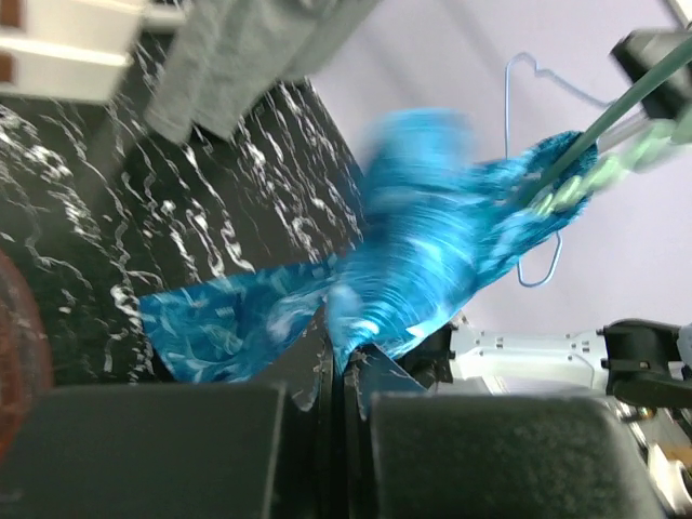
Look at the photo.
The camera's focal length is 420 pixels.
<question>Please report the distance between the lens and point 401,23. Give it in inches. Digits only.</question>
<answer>32.6</answer>
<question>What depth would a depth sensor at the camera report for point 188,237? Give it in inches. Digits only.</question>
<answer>22.6</answer>
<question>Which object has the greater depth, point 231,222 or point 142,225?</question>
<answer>point 231,222</answer>
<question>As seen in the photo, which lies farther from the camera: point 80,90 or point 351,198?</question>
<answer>point 351,198</answer>
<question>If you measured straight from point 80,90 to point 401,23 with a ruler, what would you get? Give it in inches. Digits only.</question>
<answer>23.4</answer>
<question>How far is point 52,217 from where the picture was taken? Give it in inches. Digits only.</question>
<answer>18.5</answer>
